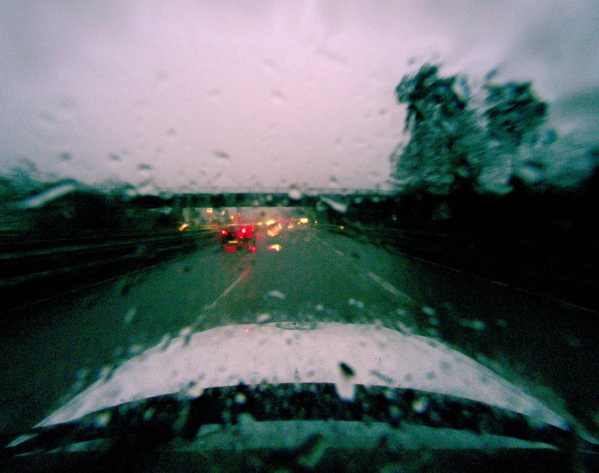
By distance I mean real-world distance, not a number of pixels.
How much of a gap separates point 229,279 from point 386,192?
4603 cm

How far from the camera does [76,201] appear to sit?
43.2 m

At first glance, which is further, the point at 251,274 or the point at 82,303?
the point at 251,274

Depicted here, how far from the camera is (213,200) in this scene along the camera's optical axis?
1853 inches

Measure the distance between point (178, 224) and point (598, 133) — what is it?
50260 millimetres

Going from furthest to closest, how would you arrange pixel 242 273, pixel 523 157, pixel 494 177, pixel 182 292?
pixel 523 157
pixel 494 177
pixel 242 273
pixel 182 292

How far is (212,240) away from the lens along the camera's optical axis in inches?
535

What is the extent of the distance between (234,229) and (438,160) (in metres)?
18.6

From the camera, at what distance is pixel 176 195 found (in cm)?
4391

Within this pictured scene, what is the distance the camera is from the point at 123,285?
6.84 meters

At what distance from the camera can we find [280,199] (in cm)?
4906

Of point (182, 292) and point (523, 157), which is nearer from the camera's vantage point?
point (182, 292)

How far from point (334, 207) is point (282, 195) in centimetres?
1066

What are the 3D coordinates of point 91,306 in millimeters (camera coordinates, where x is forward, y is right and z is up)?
(5104, -3992, -1314)

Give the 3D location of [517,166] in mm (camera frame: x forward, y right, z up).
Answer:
(34754, 28213, 9041)

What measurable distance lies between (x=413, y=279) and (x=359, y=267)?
1826 millimetres

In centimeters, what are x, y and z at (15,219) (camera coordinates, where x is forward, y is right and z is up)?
(3559, -3910, 227)

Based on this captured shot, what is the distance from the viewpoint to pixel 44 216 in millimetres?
38311

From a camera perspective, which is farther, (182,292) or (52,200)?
(52,200)

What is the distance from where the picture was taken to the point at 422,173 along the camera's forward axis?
28.3 meters

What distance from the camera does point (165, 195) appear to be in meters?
43.5

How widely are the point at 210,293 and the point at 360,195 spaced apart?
151ft

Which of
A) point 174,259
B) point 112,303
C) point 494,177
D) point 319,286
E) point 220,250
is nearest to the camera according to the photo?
point 112,303
